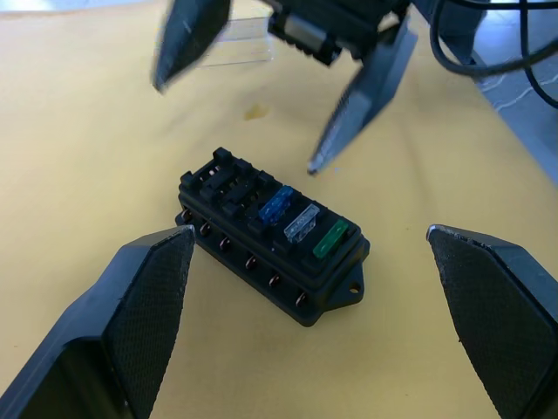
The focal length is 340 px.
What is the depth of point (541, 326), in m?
0.061
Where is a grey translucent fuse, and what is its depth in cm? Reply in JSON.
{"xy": [302, 224], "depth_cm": 15.3}
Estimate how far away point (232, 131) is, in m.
0.239
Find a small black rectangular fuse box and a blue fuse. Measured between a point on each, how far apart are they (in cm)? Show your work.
Small black rectangular fuse box: at (301, 253), depth ≈ 15.1 cm
Blue fuse: at (272, 211), depth ≈ 15.8 cm
Difference across the image ≈ 2.2 cm
Depth difference = 15.8 - 15.1 = 0.7 cm
Straight-line distance = √(difference across the image² + depth difference²) = √(2.2² + 0.7²) = 2.3 cm
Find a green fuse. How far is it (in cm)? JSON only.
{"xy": [328, 242], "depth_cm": 14.8}
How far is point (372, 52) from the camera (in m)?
0.139
